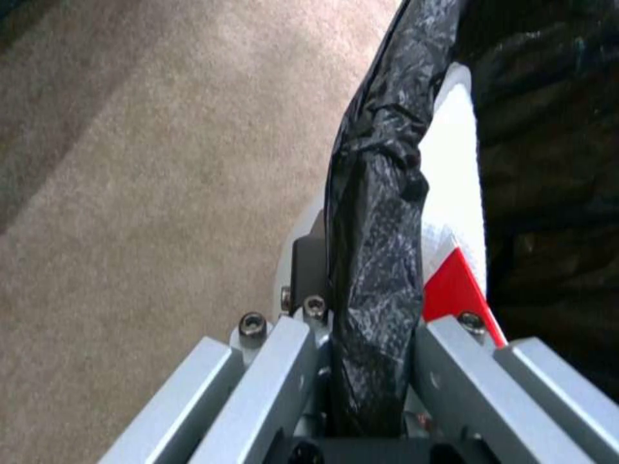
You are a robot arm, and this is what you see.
- Tell me the distance from the viewpoint to the point at (453, 183). I need it in cm.
= 15.0
- Between the point at (34, 36) and the point at (536, 157), which is further from where the shot was taken?
= point at (34, 36)
- depth of the point at (244, 253)
I need it in cm.
= 46.3
- Checking: how far is the point at (329, 35) from my camera right now in cm?
= 68.3
- How far away from the viewer does the point at (286, 167) sit in cm?
= 53.7
